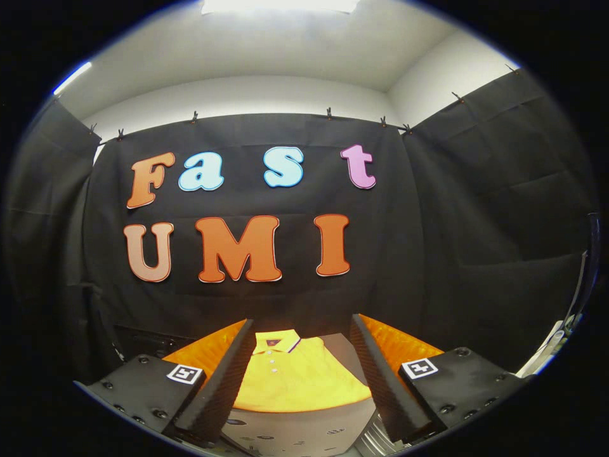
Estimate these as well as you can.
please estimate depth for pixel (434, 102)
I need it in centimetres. 120 cm
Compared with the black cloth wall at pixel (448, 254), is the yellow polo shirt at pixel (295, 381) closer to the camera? yes
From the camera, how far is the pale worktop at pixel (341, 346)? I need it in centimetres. 49 cm
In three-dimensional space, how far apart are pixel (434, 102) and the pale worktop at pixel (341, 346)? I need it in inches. 81 in
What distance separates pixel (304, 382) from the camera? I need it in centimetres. 32 cm
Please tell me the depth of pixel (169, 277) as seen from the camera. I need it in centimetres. 83 cm
